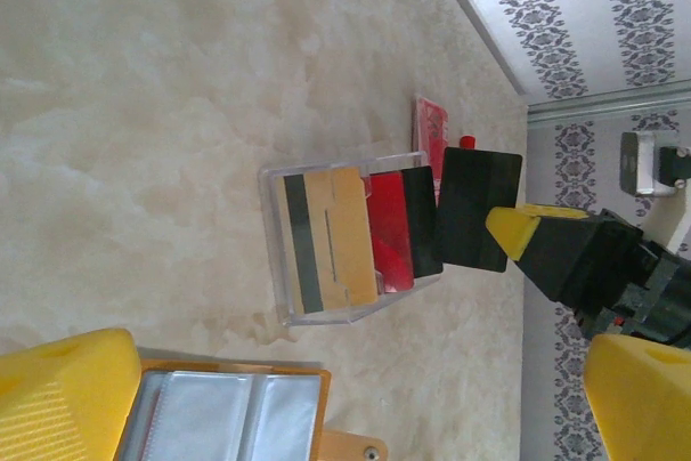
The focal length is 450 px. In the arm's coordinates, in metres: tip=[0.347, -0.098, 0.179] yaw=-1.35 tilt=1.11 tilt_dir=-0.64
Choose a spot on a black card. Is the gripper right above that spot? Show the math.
Black card: at (479, 210)
Going straight down, the gripper lands at: (27, 308)
Error right in the image ≈ 0.228 m
Error up in the image ≈ 0.058 m
Image right, in the arm's axes = (cos(yaw), sin(yaw)) = (cos(-1.35), sin(-1.35)) = (0.219, -0.976)
Image up, in the arm's axes = (-sin(yaw), cos(yaw)) = (0.976, 0.219)
Move = error right · image right + error up · image up = 0.228 · (0.219, -0.976) + 0.058 · (0.976, 0.219) = (0.107, -0.210) m
Goal = tip + move = (0.347, -0.098) + (0.107, -0.210) = (0.454, -0.308) m
Length of the move = √(0.107² + (-0.210)²) = 0.236 m
Lined up (within 0.02 m)? 0.236 ≥ 0.02, so no
